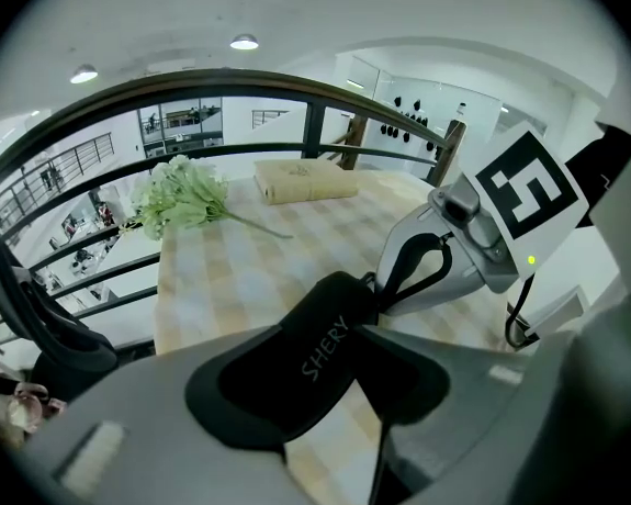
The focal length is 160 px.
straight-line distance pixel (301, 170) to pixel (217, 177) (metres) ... 0.175
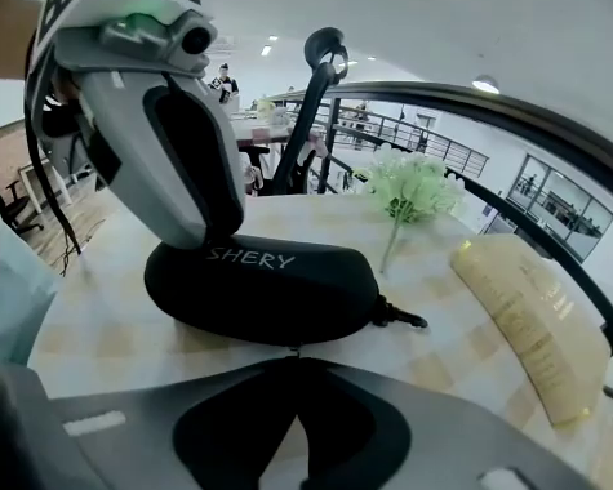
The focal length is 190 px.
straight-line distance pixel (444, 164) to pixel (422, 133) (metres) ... 5.486
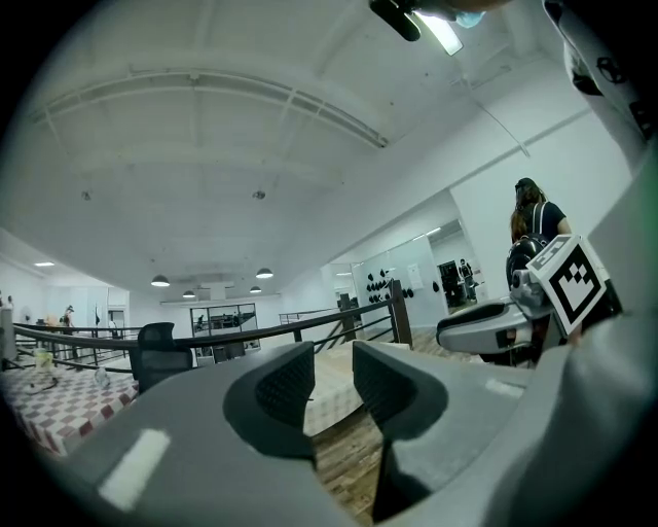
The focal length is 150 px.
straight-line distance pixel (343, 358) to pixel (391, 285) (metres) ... 1.572
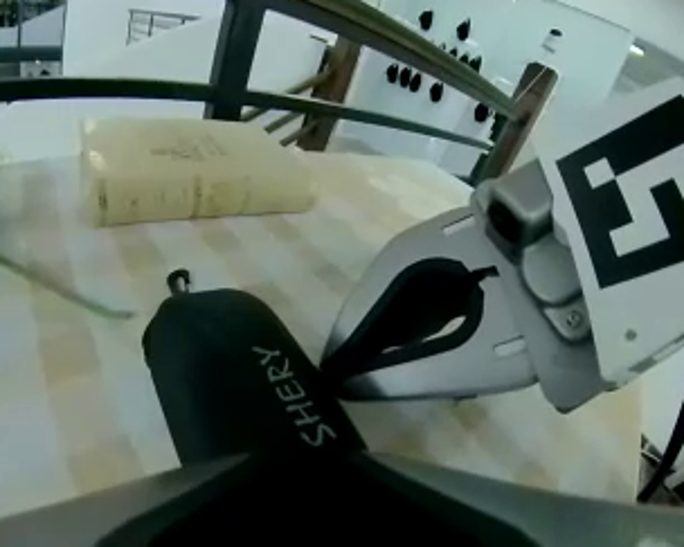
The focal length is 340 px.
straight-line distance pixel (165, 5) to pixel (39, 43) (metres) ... 1.952
